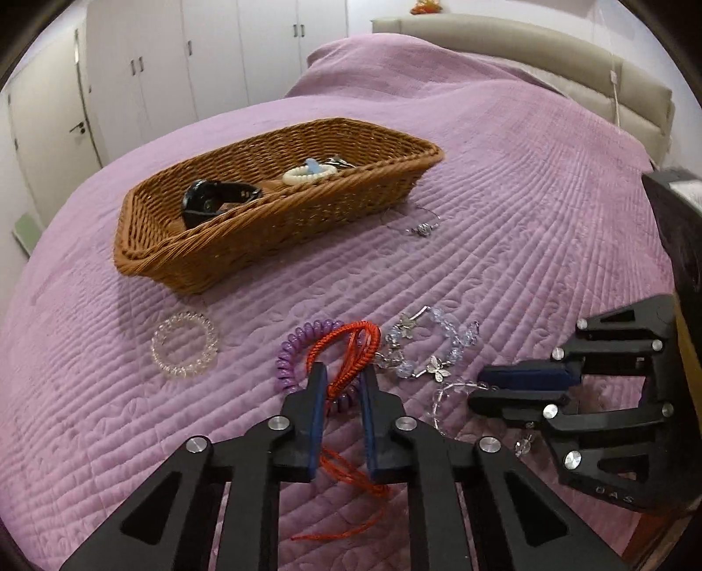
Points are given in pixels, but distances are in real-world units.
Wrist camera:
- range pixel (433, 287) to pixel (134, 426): 22 centimeters.
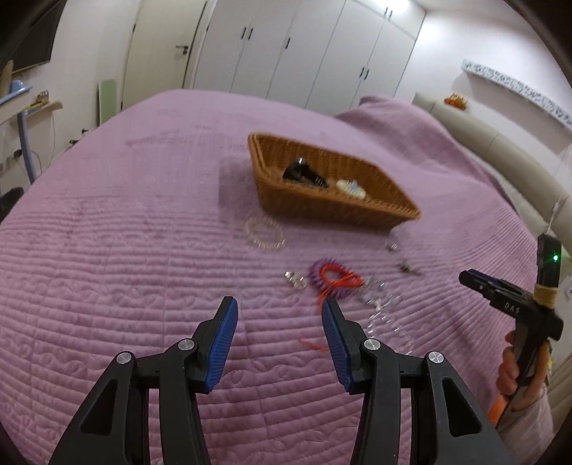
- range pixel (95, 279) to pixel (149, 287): 6 centimeters.
